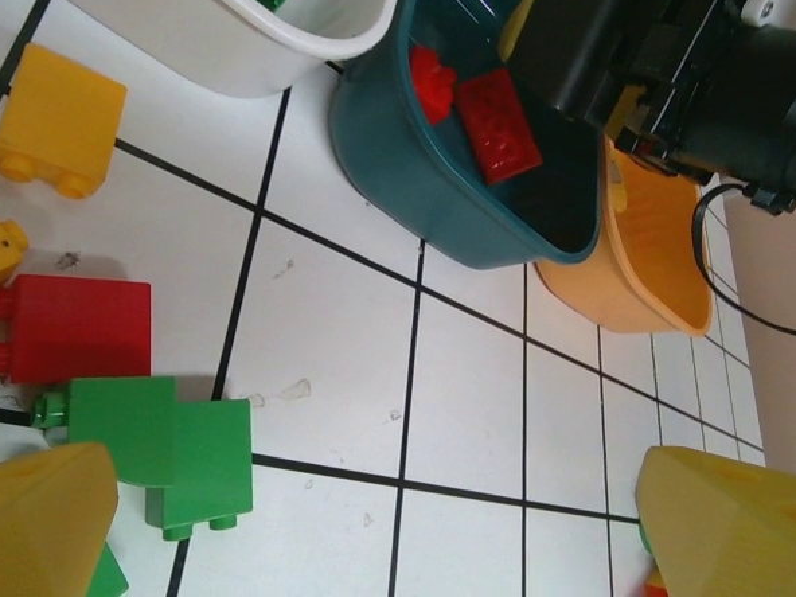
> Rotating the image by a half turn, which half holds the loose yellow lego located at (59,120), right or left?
right
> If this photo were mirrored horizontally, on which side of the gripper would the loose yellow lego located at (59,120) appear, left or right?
right
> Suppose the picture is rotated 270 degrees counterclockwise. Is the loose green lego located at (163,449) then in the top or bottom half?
top
